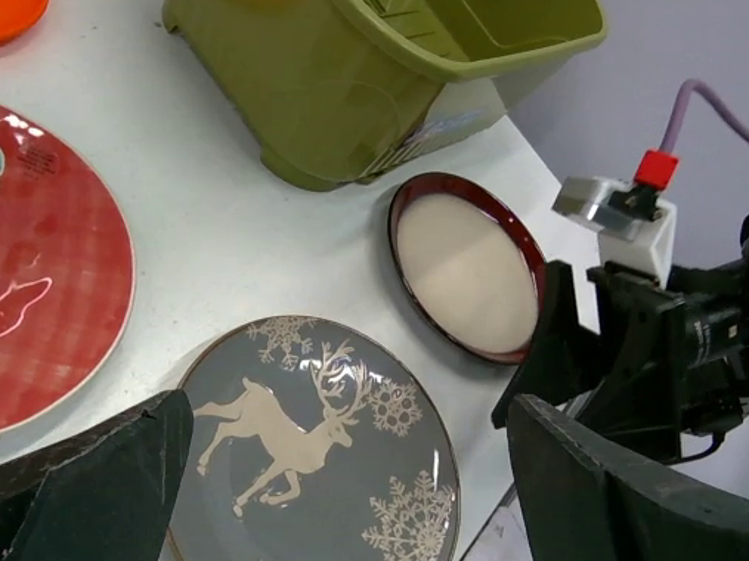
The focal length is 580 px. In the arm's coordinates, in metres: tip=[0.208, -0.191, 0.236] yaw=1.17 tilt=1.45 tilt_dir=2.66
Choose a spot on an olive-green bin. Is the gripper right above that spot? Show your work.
Olive-green bin: at (353, 77)
Spot straight below the gripper: (140, 551)
Offset right in the image ≈ 0.043 m
Offset up in the image ≈ 0.269 m
Image right, in the arm's axes = (cos(yaw), sin(yaw)) = (cos(1.17), sin(1.17)) = (0.390, 0.921)
Image up, in the arm's axes = (-sin(yaw), cos(yaw)) = (-0.921, 0.390)
Move = offset right · image right + offset up · image up = 0.043 · (0.390, 0.921) + 0.269 · (-0.921, 0.390) = (-0.231, 0.145) m
Goal = tip + move = (0.208, -0.191) + (-0.231, 0.145) = (-0.023, -0.046) m
Length of the move = √((-0.231)² + 0.145²) = 0.273 m
Lined up (within 0.02 m)? 0.273 ≥ 0.02, so no
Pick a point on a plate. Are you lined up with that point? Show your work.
Plate: at (316, 518)
Spot straight below the gripper: (140, 551)
Offset right in the image ≈ 0.104 m
Offset up in the image ≈ 0.031 m
Image right, in the arm's axes = (cos(yaw), sin(yaw)) = (cos(1.17), sin(1.17)) = (0.390, 0.921)
Image up, in the arm's axes = (-sin(yaw), cos(yaw)) = (-0.921, 0.390)
Move = offset right · image right + offset up · image up = 0.104 · (0.390, 0.921) + 0.031 · (-0.921, 0.390) = (0.012, 0.108) m
Goal = tip + move = (0.208, -0.191) + (0.012, 0.108) = (0.220, -0.083) m
Length of the move = √(0.012² + 0.108²) = 0.109 m
Lined up (within 0.02 m)? 0.109 ≥ 0.02, so no
